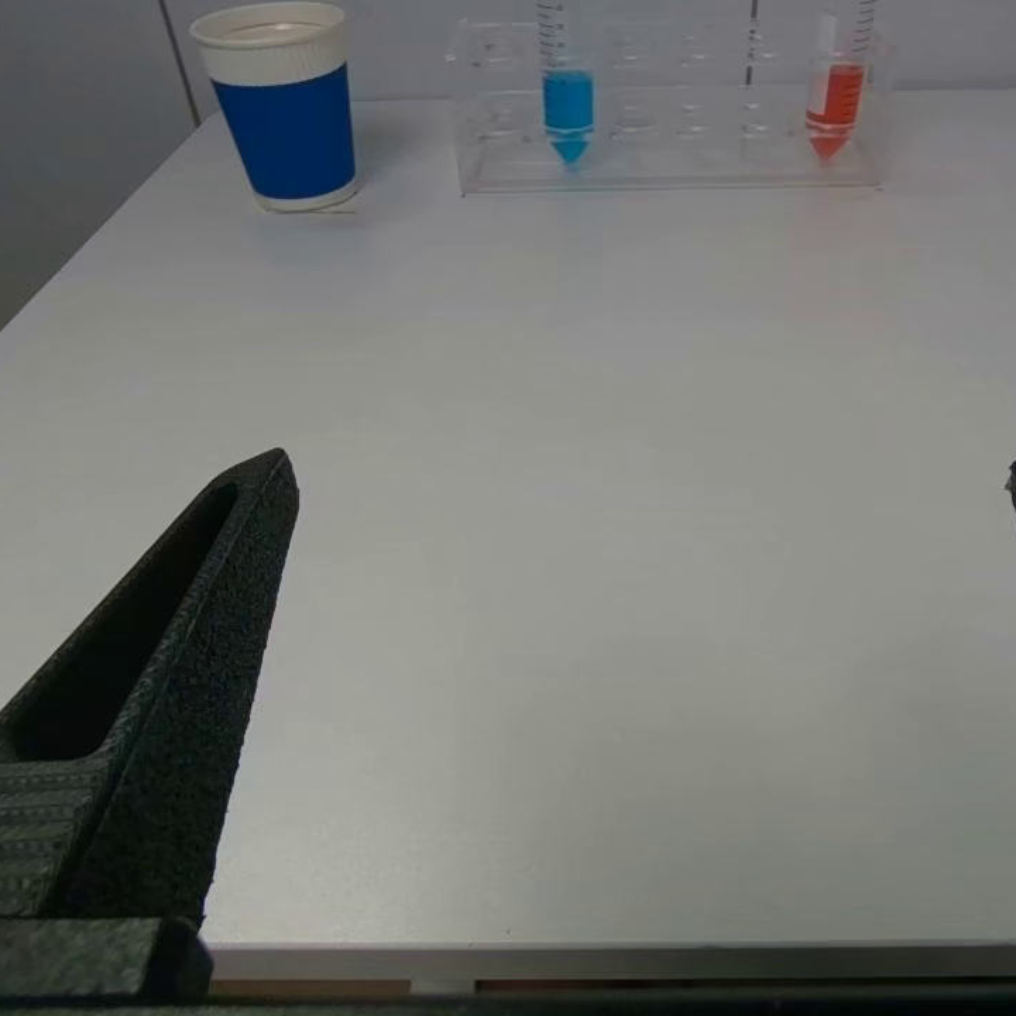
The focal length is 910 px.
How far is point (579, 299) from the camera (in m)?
0.43
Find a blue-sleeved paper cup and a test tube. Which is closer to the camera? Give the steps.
Blue-sleeved paper cup: pixel (273, 44), depth ≈ 43.9 cm
Test tube: pixel (567, 86), depth ≈ 50.3 cm
Compare the depths: 43.9 < 50.3
Closer: blue-sleeved paper cup
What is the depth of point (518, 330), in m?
0.41
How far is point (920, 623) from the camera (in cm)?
27.2
